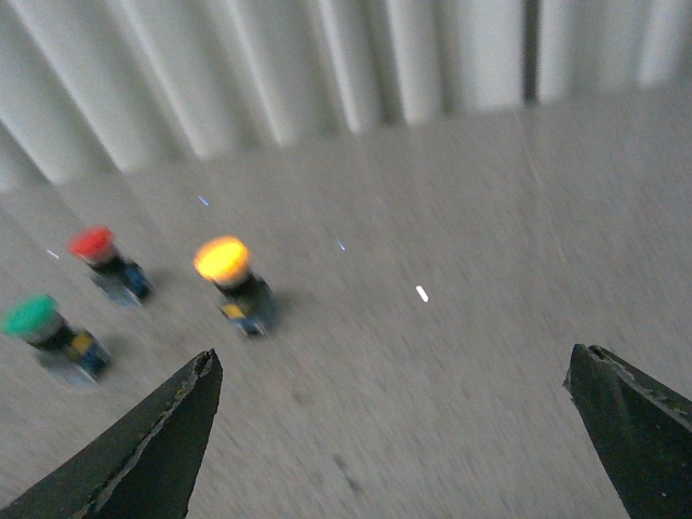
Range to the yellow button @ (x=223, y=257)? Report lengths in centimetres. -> The depth is 31.8 centimetres.
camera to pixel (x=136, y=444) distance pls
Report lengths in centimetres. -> That's 6.9 centimetres.
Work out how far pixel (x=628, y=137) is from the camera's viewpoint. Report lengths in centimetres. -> It's roughly 42.3 centimetres from the lens.
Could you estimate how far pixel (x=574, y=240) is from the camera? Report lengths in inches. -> Estimated at 13.1 inches.
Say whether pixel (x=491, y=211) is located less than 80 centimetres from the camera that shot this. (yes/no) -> yes
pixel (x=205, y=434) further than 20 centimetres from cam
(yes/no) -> no
